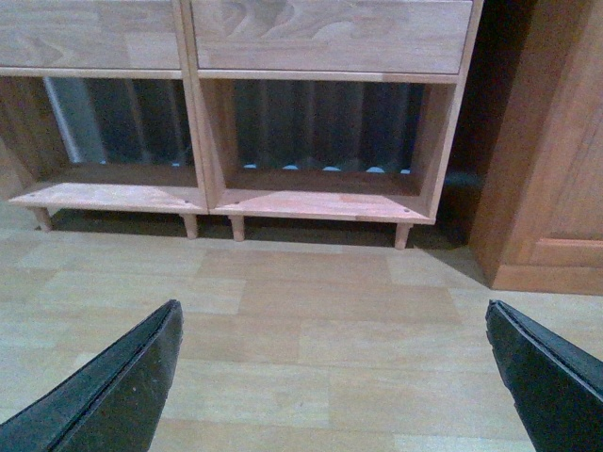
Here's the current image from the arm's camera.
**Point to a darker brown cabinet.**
<546, 188>

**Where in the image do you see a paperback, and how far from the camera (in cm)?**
Not in frame.

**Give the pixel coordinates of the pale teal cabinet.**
Not in this picture.

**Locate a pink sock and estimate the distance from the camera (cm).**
Pink sock not visible.

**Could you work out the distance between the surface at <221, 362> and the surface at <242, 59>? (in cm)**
63.0

